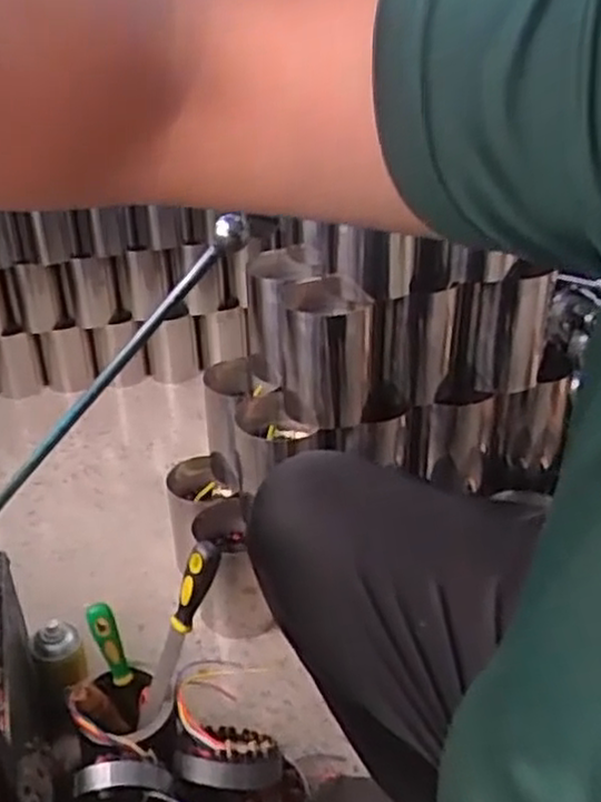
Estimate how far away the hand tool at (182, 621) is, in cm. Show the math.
Edge pixels: (211, 541), (150, 706)
True size across the line of sight: about 19.6 cm
Size in the image = sqrt((211 - 150)^2 + (706 - 541)^2) = 176 px
Focal length: about 780 px
Depth = focal length * true size / size in the image = 780 * 19.6 / 176 = 86.9 cm
